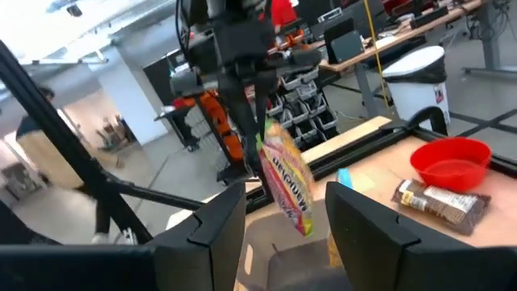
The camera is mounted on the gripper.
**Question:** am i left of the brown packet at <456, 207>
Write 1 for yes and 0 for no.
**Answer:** 1

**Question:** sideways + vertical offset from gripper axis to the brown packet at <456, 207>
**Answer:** right: 29.0 cm, down: 16.9 cm

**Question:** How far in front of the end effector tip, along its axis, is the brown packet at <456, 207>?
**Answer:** 24.2 cm

